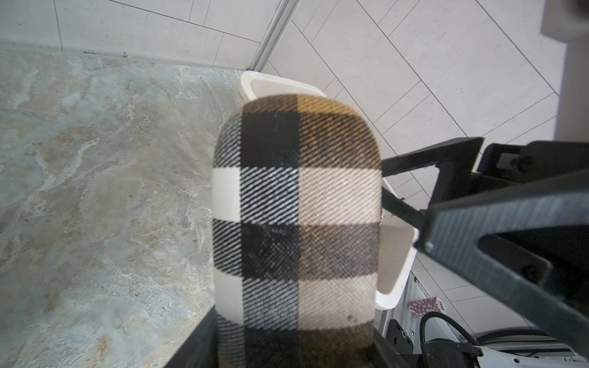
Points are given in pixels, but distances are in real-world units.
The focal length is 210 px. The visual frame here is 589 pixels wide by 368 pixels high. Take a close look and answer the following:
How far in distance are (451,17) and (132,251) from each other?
2.199 feet

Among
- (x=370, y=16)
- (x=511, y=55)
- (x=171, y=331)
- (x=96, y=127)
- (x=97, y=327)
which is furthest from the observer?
(x=370, y=16)

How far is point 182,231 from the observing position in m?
0.294

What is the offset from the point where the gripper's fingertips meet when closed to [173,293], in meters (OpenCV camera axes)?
(-0.139, 0.065, 0.158)

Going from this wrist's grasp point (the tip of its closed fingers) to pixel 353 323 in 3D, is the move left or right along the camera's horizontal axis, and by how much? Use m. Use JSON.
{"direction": "right", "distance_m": 0.021}

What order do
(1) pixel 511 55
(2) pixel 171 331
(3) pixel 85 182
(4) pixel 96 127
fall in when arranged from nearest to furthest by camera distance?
1. (2) pixel 171 331
2. (3) pixel 85 182
3. (4) pixel 96 127
4. (1) pixel 511 55

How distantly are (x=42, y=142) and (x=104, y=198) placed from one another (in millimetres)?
93

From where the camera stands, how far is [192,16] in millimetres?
429

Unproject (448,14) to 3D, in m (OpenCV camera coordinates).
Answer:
(0.326, -0.334, 0.411)

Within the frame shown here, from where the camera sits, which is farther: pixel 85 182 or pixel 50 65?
pixel 50 65

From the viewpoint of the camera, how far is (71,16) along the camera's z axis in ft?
1.041

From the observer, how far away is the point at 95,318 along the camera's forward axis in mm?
206

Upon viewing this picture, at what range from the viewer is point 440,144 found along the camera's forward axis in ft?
0.495

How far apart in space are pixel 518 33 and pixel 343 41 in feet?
1.070

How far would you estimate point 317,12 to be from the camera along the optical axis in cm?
53.0

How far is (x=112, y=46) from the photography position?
38.0cm

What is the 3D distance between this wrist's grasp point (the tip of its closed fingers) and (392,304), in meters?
0.176

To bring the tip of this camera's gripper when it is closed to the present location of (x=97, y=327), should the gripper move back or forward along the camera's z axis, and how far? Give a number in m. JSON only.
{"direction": "forward", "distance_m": 0.109}

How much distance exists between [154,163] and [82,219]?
0.368 ft

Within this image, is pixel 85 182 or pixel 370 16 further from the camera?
pixel 370 16

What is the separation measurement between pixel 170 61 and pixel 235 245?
1.798ft

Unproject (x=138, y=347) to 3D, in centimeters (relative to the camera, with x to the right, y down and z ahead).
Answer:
(-15.4, 15.1, 21.4)

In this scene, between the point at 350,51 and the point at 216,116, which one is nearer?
the point at 216,116

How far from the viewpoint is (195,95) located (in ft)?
1.445

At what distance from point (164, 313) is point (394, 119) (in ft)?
1.933

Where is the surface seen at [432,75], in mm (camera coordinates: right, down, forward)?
(324, -244, 454)

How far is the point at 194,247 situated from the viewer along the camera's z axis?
0.293m
